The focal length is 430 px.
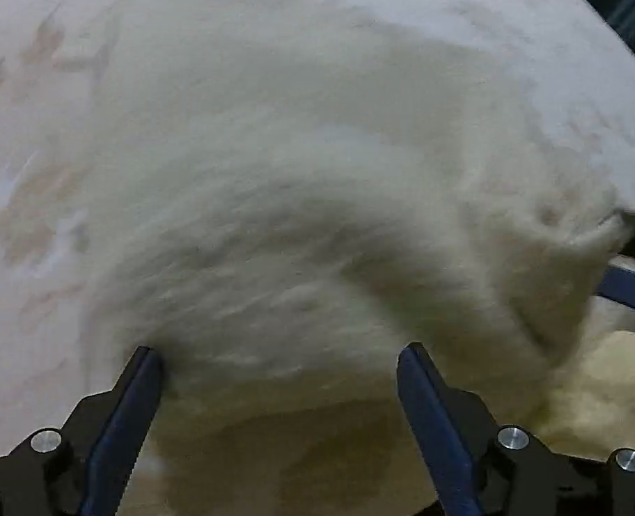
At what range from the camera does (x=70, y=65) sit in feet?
0.74

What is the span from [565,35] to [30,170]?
2.346ft

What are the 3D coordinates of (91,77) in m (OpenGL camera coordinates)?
(-0.140, 0.113, -0.225)

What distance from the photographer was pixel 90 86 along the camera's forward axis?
222 mm

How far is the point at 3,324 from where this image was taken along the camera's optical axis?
0.500ft

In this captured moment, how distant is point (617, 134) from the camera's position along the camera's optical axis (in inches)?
16.69

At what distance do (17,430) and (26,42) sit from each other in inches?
10.05

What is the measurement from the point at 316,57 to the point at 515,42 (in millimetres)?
302

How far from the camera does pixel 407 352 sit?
0.363ft

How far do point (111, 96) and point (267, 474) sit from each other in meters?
0.22

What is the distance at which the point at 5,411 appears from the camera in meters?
0.14

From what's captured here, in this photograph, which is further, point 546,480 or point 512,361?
point 512,361

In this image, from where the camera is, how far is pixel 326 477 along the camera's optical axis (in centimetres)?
17.4

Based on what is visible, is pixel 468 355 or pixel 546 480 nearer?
pixel 546 480

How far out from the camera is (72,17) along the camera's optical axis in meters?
0.25

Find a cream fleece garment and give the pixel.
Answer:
(320, 210)

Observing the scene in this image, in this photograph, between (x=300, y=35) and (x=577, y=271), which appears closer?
(x=577, y=271)

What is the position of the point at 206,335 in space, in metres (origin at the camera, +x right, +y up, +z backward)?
(-0.032, -0.022, -0.119)
